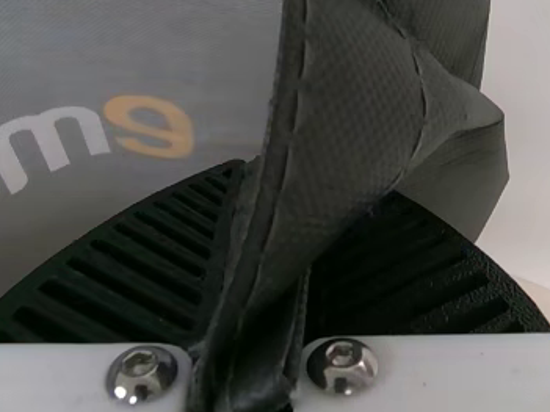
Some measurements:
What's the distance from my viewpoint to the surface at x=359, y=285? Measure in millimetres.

87 mm

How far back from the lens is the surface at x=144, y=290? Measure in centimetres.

9 cm

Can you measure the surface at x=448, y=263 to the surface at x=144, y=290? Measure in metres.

0.04 m

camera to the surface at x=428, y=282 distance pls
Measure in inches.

3 in

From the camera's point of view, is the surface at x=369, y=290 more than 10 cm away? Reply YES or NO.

NO

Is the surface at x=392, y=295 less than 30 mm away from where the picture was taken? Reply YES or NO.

NO

